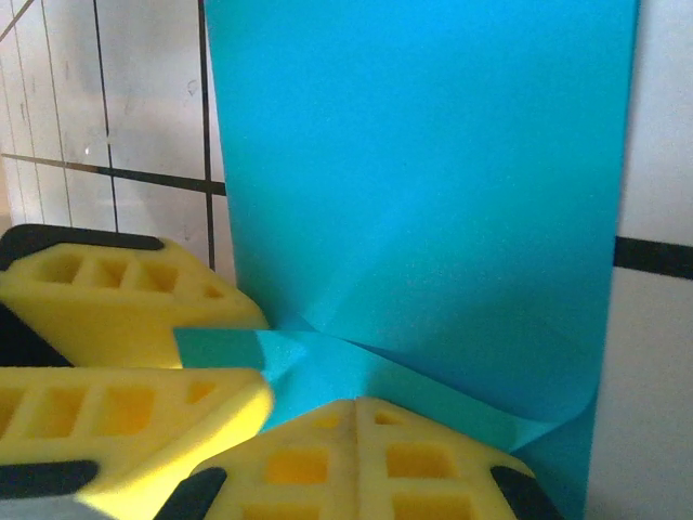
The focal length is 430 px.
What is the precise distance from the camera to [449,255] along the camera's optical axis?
0.074 meters

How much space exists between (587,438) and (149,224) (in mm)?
170

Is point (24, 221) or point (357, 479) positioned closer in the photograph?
point (357, 479)

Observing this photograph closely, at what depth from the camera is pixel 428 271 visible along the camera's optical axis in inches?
3.07

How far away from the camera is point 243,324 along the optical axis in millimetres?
113

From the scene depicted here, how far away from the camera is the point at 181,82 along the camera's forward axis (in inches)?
5.43

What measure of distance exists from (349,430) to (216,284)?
0.193ft

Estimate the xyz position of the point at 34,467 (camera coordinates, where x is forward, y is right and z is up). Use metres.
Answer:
(0.073, -0.053, -0.035)

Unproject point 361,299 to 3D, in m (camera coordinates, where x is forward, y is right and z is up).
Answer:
(0.092, 0.003, -0.007)

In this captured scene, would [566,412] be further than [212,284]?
No

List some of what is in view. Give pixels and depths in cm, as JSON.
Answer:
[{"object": "sheet", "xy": [433, 163], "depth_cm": 7.3}]

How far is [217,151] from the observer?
12.8 cm

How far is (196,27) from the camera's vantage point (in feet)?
0.413

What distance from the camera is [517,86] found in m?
0.061

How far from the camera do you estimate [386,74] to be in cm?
7.7

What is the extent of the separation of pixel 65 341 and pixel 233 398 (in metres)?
0.055

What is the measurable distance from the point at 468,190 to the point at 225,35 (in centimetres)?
8.3

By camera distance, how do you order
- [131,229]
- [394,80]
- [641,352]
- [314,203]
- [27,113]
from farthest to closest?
[27,113]
[131,229]
[314,203]
[394,80]
[641,352]
